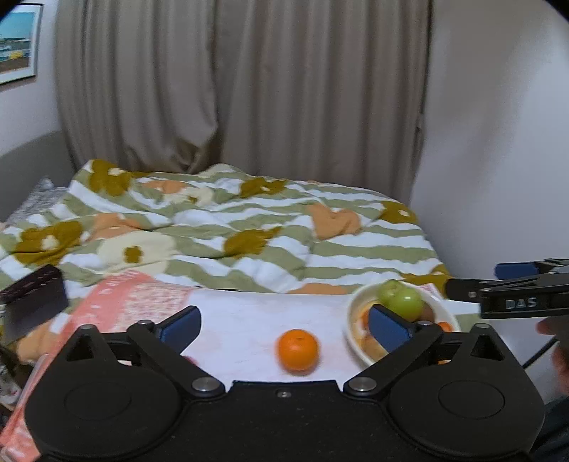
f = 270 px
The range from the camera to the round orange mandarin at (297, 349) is 318 mm.
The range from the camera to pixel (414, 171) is 1291 mm.
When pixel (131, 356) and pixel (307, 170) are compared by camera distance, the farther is pixel (307, 170).
